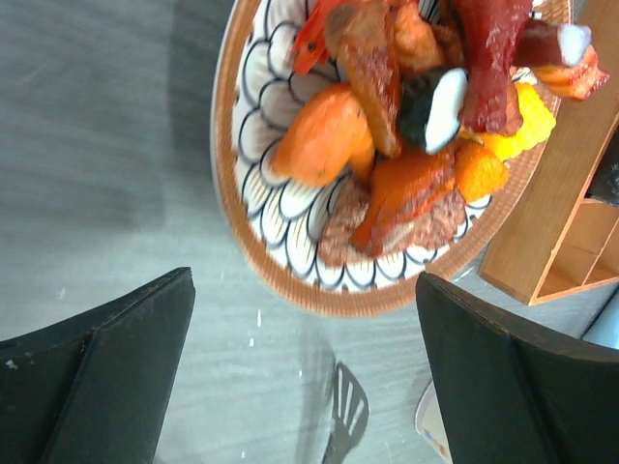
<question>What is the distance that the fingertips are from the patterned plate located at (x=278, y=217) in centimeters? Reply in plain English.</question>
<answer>Something like 3.8 cm.</answer>
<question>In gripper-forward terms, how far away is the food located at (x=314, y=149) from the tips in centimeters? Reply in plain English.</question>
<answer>4.1 cm from the fingertips.</answer>
